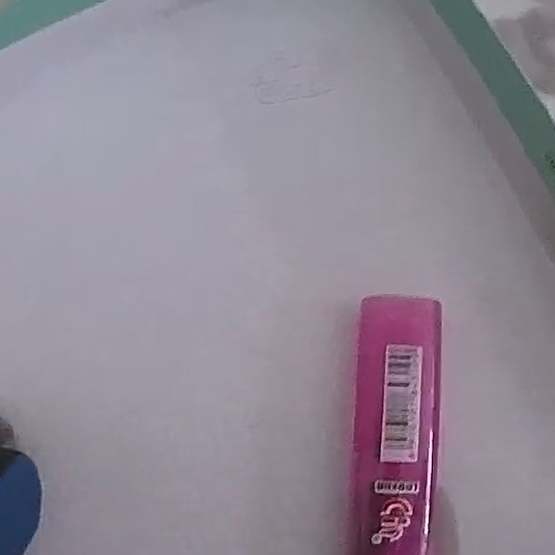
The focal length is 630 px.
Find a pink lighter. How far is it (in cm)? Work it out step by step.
Position in the image: (396, 385)
Opposite edges: (353, 465), (435, 470)
Span in the image = √((435 - 353)² + (470 - 465)²) = 82 px
Actual span ≈ 1.8 cm
Depth = focal length · actual span / span in the image = 630 · 1.8 / 82 = 13.8 cm
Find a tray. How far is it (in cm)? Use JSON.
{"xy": [121, 209], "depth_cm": 16.7}
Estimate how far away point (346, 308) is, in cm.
15.6
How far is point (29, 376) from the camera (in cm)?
15.5
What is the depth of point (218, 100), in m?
0.175
